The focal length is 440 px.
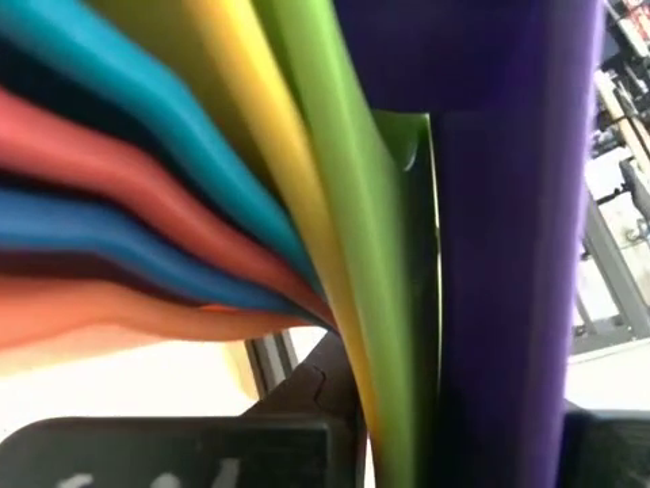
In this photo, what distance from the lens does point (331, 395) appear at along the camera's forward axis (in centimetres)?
6.2

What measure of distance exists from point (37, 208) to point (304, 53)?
0.05 m

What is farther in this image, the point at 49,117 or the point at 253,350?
the point at 253,350

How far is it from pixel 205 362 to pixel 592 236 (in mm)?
2188

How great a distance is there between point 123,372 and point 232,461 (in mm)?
198

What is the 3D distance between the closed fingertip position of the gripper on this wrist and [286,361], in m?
0.16

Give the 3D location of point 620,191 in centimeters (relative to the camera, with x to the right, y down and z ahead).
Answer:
(170.9, -30.1, 241.8)

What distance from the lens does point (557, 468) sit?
4.5cm

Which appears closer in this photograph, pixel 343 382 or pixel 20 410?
pixel 343 382

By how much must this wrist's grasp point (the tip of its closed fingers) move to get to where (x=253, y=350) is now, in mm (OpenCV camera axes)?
(-58, 42, 147)

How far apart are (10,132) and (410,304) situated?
64 mm

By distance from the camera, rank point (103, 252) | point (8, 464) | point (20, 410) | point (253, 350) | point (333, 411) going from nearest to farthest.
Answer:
point (8, 464), point (333, 411), point (103, 252), point (20, 410), point (253, 350)

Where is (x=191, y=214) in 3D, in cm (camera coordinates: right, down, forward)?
(-2.2, -0.5, 7.3)

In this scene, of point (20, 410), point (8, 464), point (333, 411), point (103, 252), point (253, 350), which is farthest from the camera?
point (253, 350)

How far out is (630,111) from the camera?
1.99m

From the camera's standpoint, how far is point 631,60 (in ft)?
7.17

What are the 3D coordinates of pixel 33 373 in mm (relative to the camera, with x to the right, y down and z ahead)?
(-121, 54, 187)

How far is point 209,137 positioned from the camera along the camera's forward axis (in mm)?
64

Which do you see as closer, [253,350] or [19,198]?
[19,198]

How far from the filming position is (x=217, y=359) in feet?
0.79

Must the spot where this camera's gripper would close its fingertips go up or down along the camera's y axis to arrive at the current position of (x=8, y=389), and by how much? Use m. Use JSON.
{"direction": "down", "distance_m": 0.039}

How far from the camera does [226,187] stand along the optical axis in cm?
6.7

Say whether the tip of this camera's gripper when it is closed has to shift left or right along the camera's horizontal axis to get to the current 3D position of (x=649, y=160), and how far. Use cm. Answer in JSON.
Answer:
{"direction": "right", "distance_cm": 143.0}

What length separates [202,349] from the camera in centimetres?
23.7

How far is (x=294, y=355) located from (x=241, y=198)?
0.20m

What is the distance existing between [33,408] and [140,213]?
0.16 m

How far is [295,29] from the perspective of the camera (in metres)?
0.05
